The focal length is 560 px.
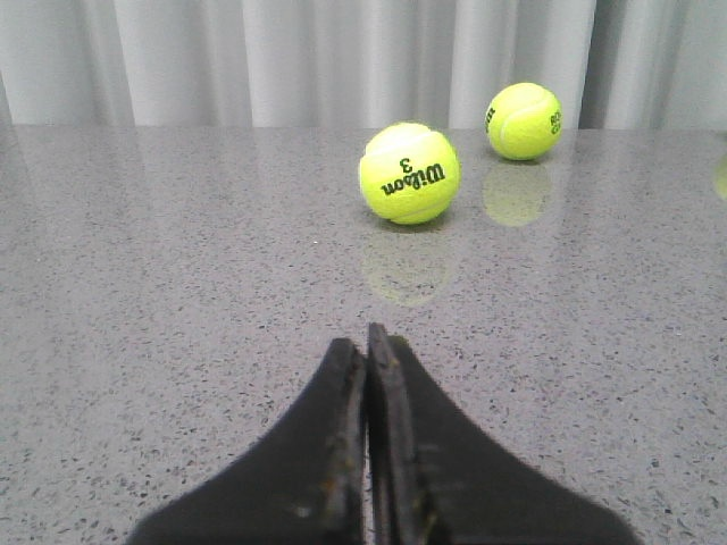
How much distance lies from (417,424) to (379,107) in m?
0.58

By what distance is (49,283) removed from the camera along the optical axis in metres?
0.32

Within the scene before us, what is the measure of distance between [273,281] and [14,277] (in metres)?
0.15

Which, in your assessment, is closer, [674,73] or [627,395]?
[627,395]

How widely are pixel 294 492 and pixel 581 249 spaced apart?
31.6cm

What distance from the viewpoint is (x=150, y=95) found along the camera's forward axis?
640mm

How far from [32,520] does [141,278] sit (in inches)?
6.28

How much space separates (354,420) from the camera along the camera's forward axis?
0.09 meters

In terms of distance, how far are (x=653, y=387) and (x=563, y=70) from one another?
447 mm

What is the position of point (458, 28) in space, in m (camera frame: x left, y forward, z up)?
(-0.098, 0.586, 0.230)

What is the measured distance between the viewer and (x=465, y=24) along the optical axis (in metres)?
0.58

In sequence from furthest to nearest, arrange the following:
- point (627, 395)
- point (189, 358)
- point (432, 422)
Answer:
point (189, 358) > point (627, 395) > point (432, 422)

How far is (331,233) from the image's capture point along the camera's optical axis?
0.37 m

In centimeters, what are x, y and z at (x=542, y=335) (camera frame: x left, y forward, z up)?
(-8.3, 26.1, -4.0)

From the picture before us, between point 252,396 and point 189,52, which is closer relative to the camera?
point 252,396

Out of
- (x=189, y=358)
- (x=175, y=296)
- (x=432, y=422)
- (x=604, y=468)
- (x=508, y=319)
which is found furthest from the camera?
(x=175, y=296)

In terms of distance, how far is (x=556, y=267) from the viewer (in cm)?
32.3

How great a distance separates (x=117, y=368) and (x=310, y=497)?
21.1 cm

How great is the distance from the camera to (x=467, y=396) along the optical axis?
22.4cm

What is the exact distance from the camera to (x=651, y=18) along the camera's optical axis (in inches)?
22.26

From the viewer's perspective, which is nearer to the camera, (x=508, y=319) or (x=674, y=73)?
(x=508, y=319)

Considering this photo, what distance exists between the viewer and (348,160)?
20.65 inches

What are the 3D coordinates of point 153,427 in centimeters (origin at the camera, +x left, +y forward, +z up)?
(7.9, 21.2, -6.7)
